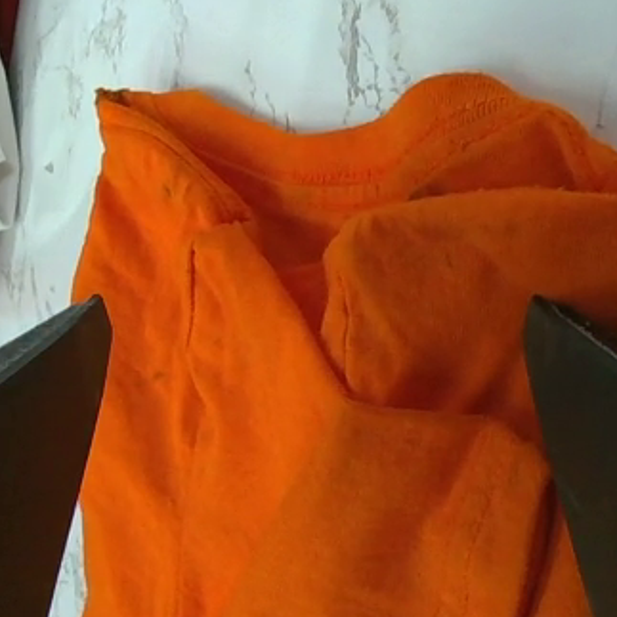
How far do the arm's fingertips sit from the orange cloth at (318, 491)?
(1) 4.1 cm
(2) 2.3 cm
(1) 4.1 cm

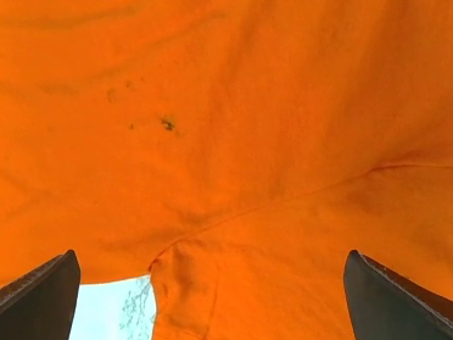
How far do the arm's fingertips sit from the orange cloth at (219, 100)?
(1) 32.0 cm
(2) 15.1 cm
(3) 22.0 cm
(2) 15.1 cm

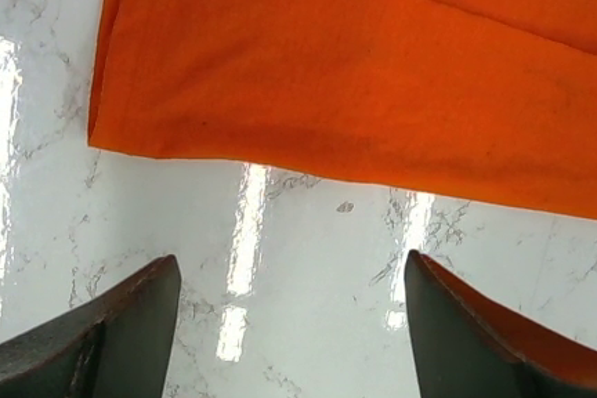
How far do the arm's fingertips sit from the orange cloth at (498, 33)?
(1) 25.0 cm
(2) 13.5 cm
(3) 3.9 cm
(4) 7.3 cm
(1) 25.0 cm

